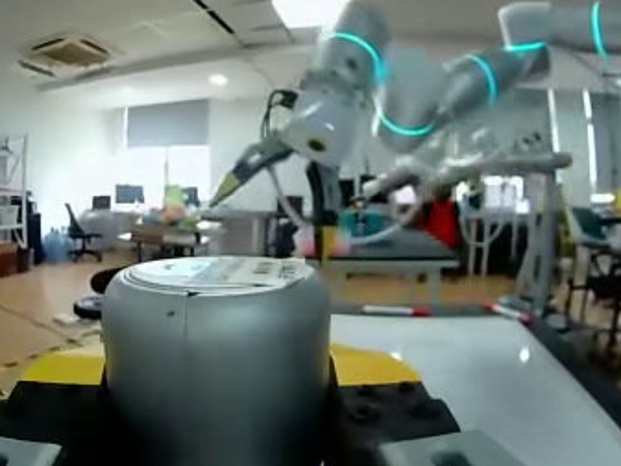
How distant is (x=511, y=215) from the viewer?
4.33 meters

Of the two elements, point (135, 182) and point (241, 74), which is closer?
point (241, 74)

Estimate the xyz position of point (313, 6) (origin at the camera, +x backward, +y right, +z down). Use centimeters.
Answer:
(-296.1, 9.8, -191.5)

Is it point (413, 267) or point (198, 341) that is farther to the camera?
point (413, 267)

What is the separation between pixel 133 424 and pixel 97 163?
6.01 metres

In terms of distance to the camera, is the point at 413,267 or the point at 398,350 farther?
the point at 413,267

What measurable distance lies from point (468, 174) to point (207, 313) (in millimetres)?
1695

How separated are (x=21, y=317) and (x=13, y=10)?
2.65 m

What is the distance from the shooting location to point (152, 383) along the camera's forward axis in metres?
0.07

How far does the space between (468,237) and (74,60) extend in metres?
5.15

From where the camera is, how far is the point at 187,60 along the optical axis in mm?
3964

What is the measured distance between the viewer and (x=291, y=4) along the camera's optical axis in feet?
9.55

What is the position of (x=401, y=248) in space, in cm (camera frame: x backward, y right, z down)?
(-191.2, 45.6, 8.5)

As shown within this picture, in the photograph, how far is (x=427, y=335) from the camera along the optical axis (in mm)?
660

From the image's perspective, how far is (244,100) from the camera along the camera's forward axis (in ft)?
16.09

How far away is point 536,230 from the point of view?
82.59 inches

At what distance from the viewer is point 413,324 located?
72.0 centimetres

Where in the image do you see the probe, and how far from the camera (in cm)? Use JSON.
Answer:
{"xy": [219, 409], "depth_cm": 6.9}
